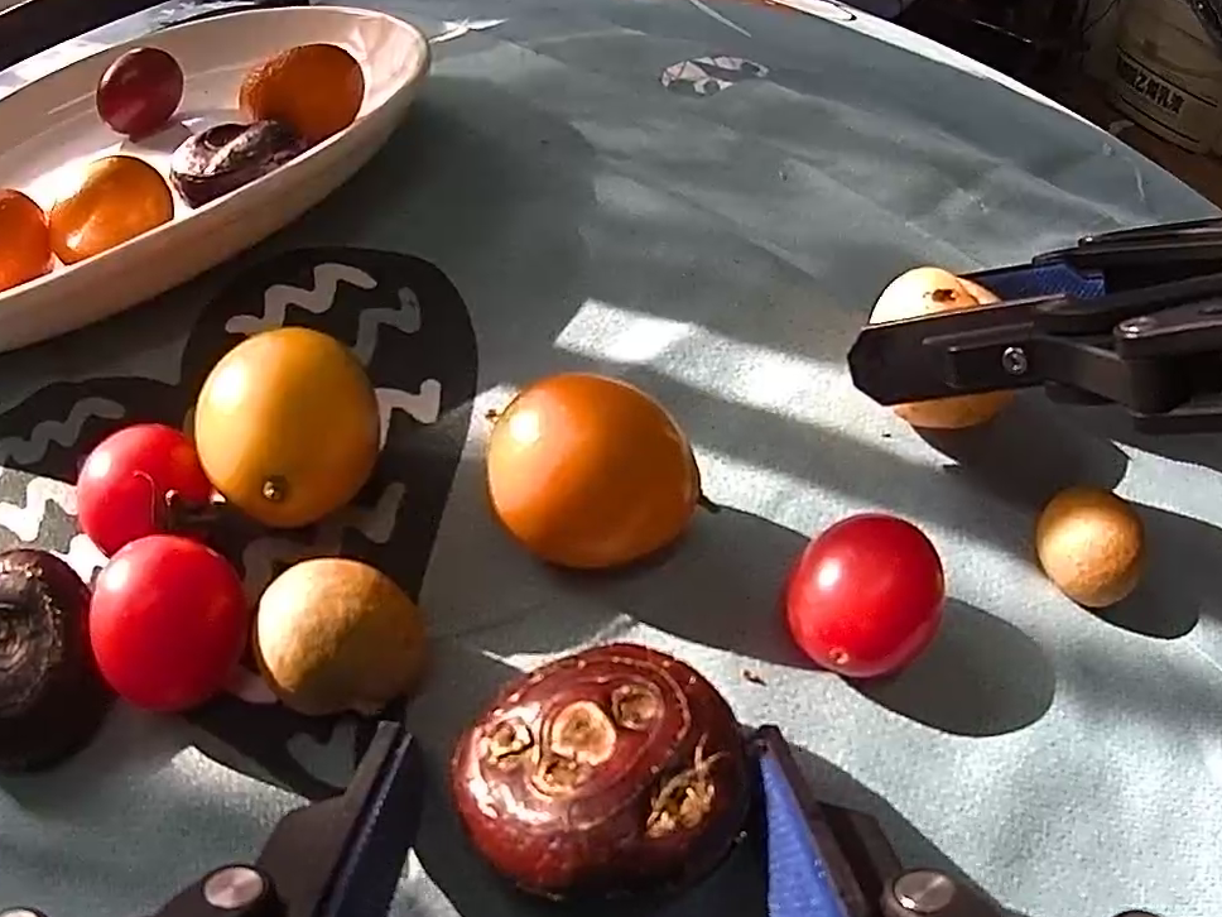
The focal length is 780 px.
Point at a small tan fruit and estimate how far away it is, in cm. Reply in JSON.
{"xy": [341, 633], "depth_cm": 11.8}
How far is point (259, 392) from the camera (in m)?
0.131
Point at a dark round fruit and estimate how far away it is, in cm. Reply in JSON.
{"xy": [6, 654], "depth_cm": 11.4}
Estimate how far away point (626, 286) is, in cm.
20.5
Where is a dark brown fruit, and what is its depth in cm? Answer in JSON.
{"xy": [597, 772], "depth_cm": 10.4}
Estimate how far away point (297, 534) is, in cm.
15.5
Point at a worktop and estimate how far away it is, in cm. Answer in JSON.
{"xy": [831, 185], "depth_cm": 24.2}
